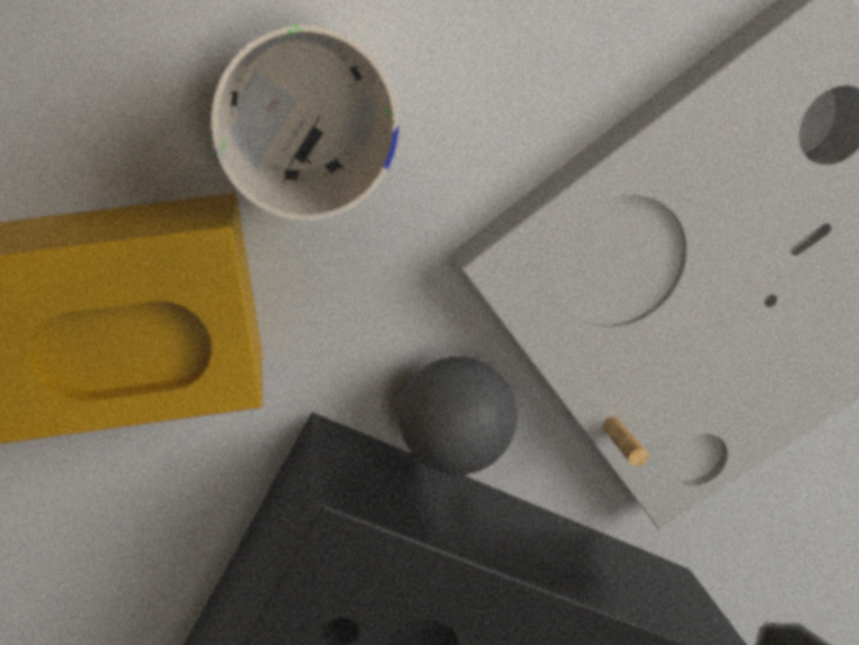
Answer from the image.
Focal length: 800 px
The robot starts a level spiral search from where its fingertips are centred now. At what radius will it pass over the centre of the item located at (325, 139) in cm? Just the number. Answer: 3.7
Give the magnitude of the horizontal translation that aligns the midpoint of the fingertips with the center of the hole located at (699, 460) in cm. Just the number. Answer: 18.2
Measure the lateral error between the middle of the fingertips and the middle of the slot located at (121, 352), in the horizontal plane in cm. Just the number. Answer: 5.9
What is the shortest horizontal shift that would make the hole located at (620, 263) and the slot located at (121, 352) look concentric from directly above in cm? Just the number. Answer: 16.5
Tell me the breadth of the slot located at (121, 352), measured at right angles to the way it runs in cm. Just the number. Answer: 2.9
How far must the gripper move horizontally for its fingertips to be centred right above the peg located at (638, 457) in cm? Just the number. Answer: 14.0
